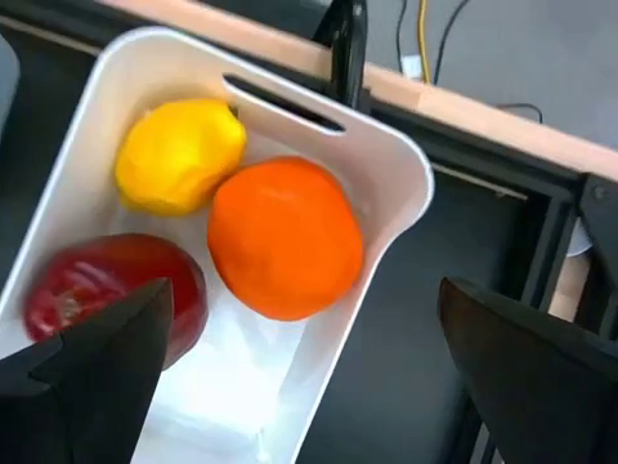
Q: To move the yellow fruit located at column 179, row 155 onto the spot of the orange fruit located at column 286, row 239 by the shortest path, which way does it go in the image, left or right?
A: Right.
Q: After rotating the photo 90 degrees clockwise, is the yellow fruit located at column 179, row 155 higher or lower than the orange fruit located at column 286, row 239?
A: Higher.
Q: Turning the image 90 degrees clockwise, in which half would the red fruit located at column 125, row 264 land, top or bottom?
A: Top.
